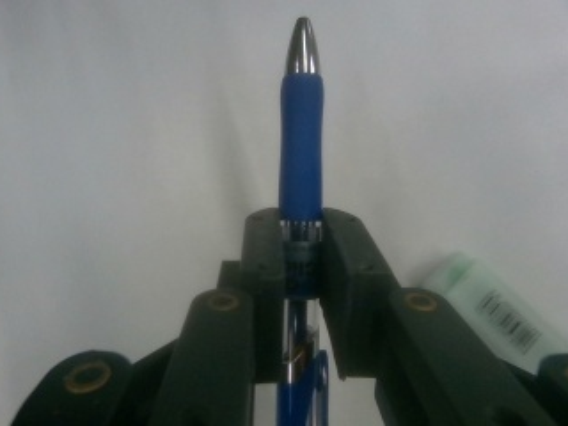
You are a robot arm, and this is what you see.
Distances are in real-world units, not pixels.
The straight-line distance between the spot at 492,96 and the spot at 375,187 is 7.4 centimeters.
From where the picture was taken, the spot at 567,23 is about 19.9 centimeters away.
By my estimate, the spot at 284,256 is 8.9 centimeters from the camera.
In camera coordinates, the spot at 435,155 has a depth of 17.7 centimeters.
